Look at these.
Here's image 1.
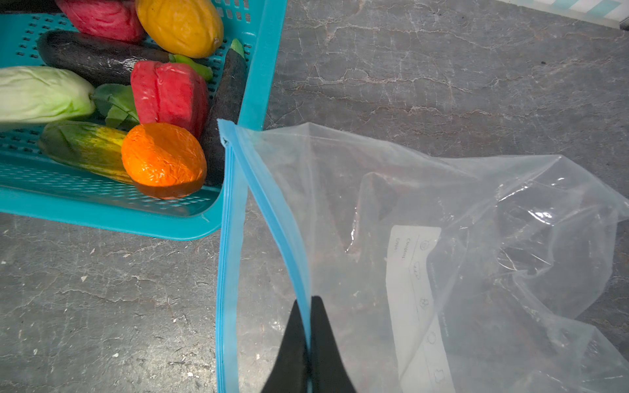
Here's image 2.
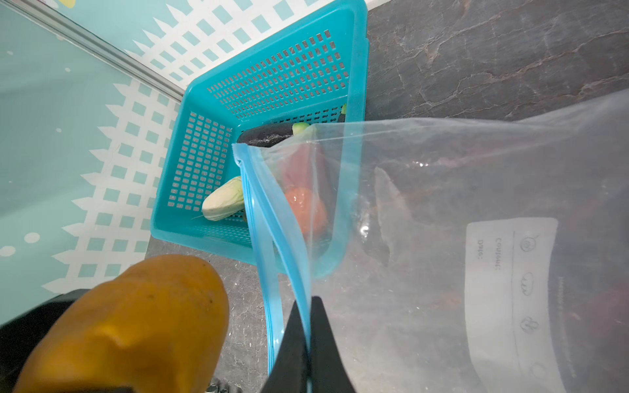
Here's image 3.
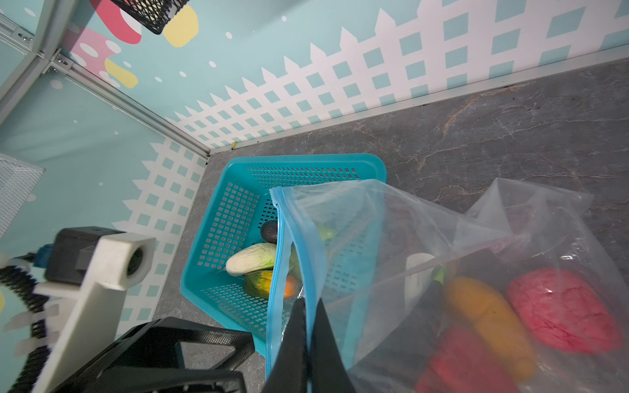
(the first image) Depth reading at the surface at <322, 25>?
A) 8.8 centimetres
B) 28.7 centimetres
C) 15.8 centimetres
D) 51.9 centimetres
B) 28.7 centimetres
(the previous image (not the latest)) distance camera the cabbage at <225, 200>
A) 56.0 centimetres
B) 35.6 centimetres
B) 35.6 centimetres
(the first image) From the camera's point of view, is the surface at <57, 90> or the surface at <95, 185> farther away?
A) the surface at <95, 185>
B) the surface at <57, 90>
B) the surface at <57, 90>
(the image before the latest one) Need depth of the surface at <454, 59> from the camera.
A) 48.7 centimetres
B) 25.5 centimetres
B) 25.5 centimetres
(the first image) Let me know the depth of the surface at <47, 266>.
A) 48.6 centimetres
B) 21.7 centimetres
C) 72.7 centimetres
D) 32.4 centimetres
B) 21.7 centimetres
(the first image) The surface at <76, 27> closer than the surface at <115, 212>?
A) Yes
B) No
B) No
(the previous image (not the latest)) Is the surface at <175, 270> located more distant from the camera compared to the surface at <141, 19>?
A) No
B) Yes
A) No
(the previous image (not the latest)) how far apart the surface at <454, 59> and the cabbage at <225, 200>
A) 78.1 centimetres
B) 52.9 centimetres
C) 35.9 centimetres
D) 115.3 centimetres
C) 35.9 centimetres
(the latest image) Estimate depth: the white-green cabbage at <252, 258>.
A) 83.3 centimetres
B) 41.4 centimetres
B) 41.4 centimetres
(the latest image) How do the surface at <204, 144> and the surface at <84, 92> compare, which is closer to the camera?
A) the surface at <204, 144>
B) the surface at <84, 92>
B) the surface at <84, 92>
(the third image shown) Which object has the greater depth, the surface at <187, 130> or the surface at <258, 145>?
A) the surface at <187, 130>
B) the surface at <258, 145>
A) the surface at <187, 130>
